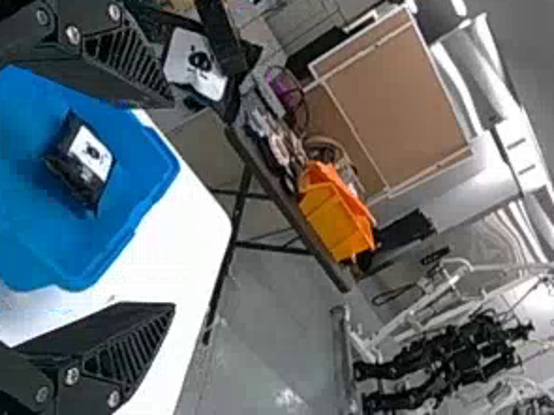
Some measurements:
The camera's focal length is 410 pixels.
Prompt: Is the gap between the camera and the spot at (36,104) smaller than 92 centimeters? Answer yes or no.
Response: yes

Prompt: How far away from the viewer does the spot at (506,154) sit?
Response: about 397.1 centimeters

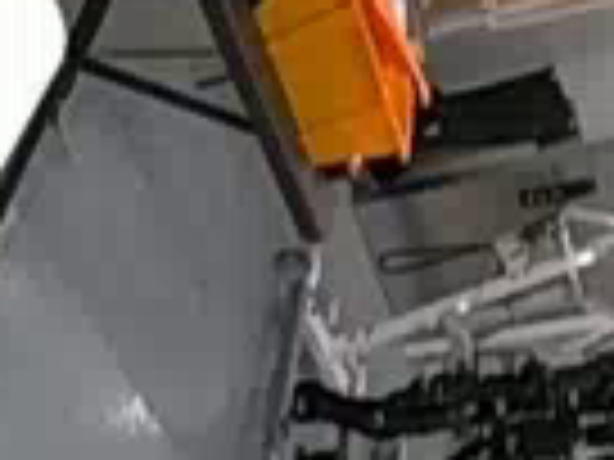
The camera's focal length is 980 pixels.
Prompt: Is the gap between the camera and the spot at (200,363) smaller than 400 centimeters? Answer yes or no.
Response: yes

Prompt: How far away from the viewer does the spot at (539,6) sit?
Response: about 362.0 centimeters

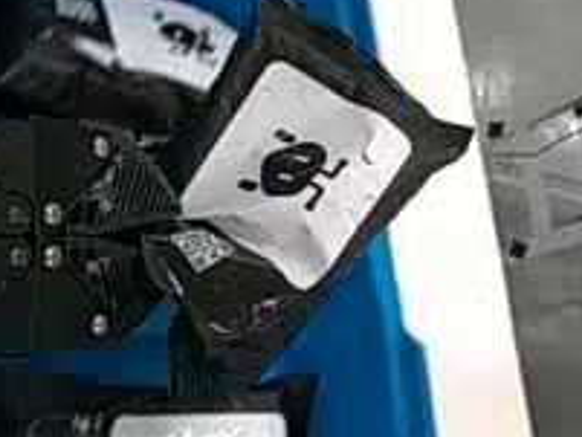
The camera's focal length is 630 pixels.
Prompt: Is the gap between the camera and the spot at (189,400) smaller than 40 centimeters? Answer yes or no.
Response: yes

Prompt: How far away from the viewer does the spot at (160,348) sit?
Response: about 27.0 centimeters

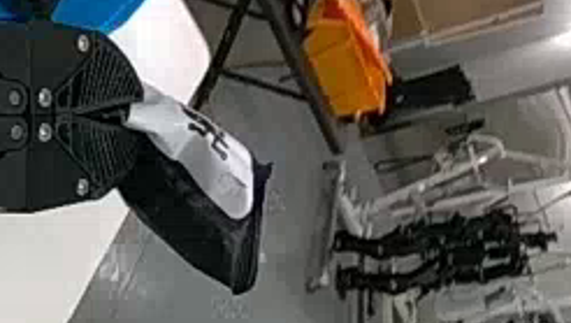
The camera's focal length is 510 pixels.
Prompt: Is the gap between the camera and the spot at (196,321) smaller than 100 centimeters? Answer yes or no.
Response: no

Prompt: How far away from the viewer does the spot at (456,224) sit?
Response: about 298.0 centimeters

